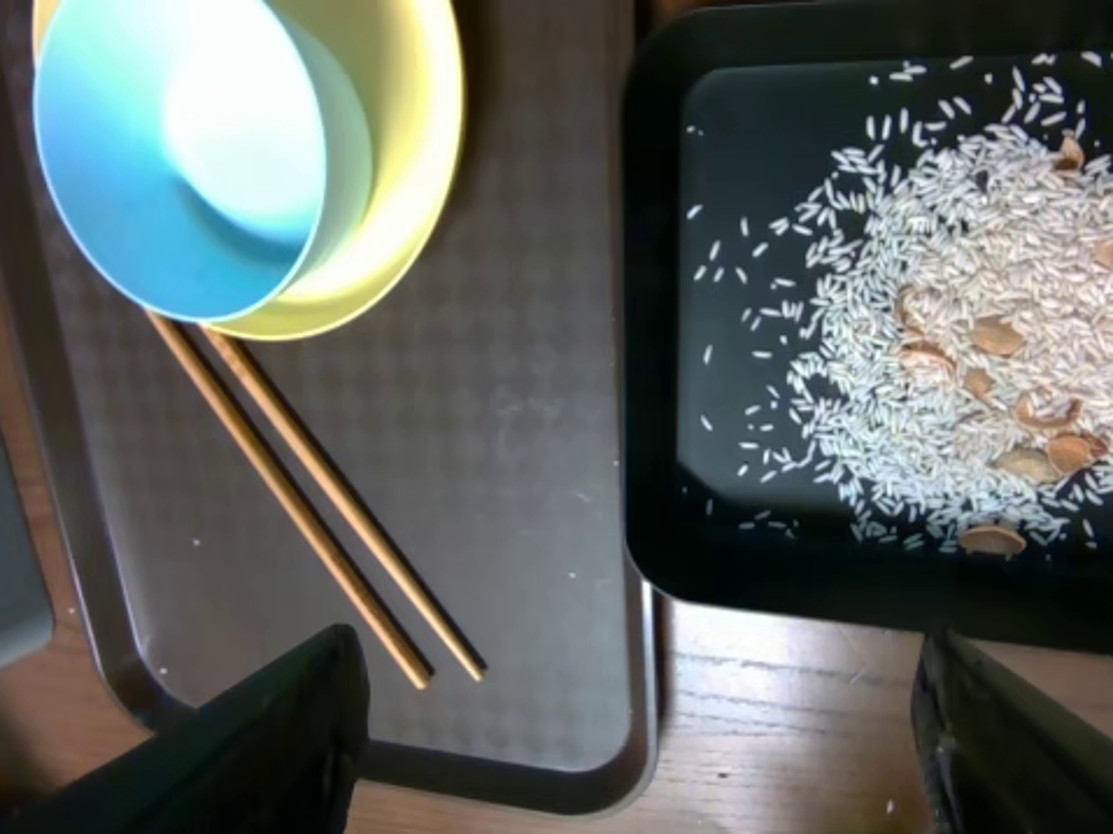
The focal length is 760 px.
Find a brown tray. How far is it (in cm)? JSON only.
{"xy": [455, 394], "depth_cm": 30.6}
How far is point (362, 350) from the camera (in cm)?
31.1
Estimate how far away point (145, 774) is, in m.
0.062
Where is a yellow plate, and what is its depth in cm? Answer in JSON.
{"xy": [417, 164], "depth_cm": 27.7}
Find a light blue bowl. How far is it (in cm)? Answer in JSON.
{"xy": [201, 143], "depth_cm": 30.1}
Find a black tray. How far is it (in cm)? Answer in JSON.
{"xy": [755, 96], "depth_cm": 24.7}
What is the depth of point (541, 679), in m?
0.332
